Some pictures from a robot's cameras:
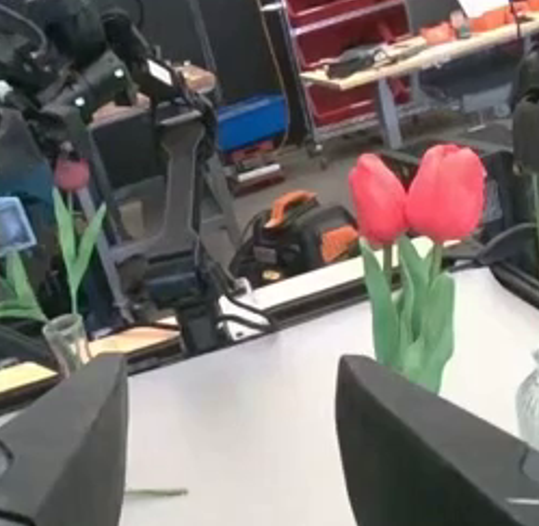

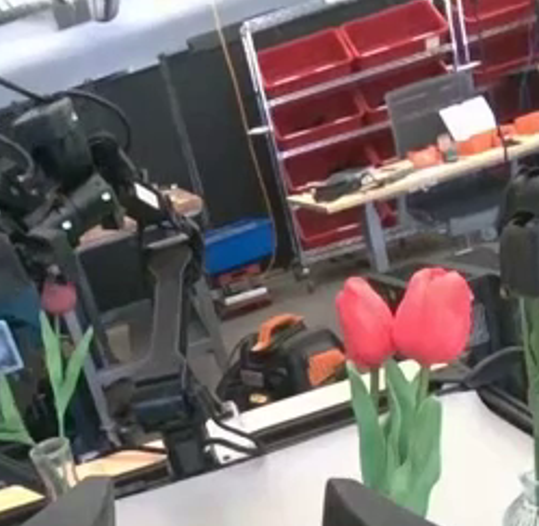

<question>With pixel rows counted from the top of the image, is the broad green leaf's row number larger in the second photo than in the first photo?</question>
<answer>yes</answer>
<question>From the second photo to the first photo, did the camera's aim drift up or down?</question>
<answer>down</answer>
